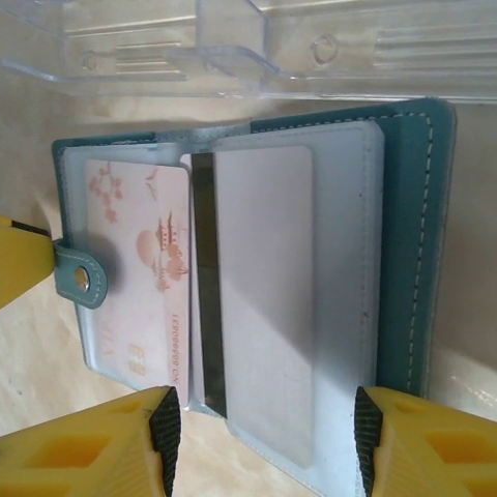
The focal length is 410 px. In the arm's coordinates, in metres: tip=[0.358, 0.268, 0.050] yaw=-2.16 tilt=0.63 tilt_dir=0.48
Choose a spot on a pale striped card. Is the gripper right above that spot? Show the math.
Pale striped card: at (260, 290)
Going straight down, the gripper lands at: (302, 377)
Error right in the picture ≈ -0.014 m
Error up in the picture ≈ 0.022 m
Picture right, in the arm's axes = (cos(yaw), sin(yaw)) = (cos(-2.16), sin(-2.16)) = (-0.556, -0.831)
Picture up, in the arm's axes = (-sin(yaw), cos(yaw)) = (0.831, -0.556)
Move = error right × picture right + error up × picture up = -0.014 × (-0.556, -0.831) + 0.022 × (0.831, -0.556) = (0.026, -0.001) m
New position = tip + move = (0.358, 0.268) + (0.026, -0.001) = (0.384, 0.267) m
Length of the move = √(0.026² + (-0.001)²) = 0.026 m
Lined up (within 0.02 m)? 0.026 ≥ 0.02, so no
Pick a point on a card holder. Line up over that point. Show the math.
Card holder: at (415, 249)
Going straight down, the gripper lands at: (302, 377)
Error right in the picture ≈ 0.027 m
Error up in the picture ≈ 0.036 m
Picture right, in the arm's axes = (cos(yaw), sin(yaw)) = (cos(-2.16), sin(-2.16)) = (-0.556, -0.831)
Picture up, in the arm's axes = (-sin(yaw), cos(yaw)) = (0.831, -0.556)
Move = error right × picture right + error up × picture up = 0.027 × (-0.556, -0.831) + 0.036 × (0.831, -0.556) = (0.015, -0.042) m
New position = tip + move = (0.358, 0.268) + (0.015, -0.042) = (0.373, 0.226) m
Length of the move = √(0.015² + (-0.042)²) = 0.045 m
Already lined up (within 0.02 m)? 0.045 ≥ 0.02, so no
